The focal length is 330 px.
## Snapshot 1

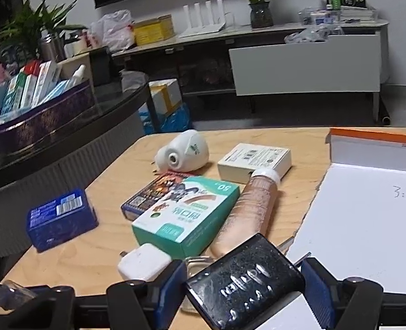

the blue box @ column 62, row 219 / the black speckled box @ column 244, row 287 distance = 24.9 cm
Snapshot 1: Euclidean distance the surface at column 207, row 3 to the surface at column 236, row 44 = 41.3 cm
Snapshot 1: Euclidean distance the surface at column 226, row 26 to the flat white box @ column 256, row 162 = 151.7 cm
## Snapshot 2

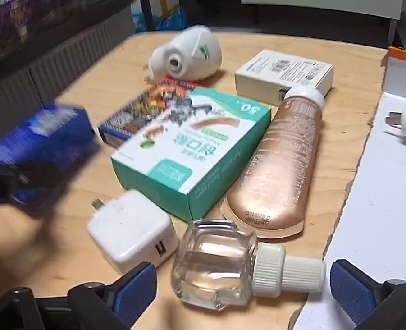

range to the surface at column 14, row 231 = 23.3 cm
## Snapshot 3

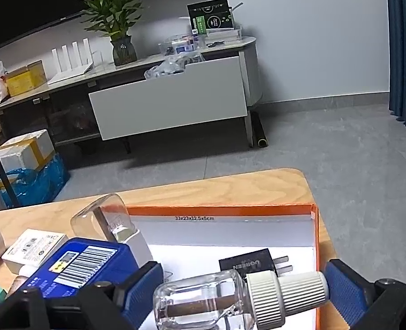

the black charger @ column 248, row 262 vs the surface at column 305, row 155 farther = The surface at column 305, row 155
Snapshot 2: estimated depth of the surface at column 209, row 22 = 155.9 cm
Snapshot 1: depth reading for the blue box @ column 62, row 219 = 31.0 cm
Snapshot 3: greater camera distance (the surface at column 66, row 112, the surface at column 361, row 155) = The surface at column 66, row 112
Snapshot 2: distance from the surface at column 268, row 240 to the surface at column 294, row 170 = 4.8 cm
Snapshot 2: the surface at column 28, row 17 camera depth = 44.1 cm
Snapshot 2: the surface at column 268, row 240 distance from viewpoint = 20.1 cm
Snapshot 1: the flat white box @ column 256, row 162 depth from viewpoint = 41.1 cm
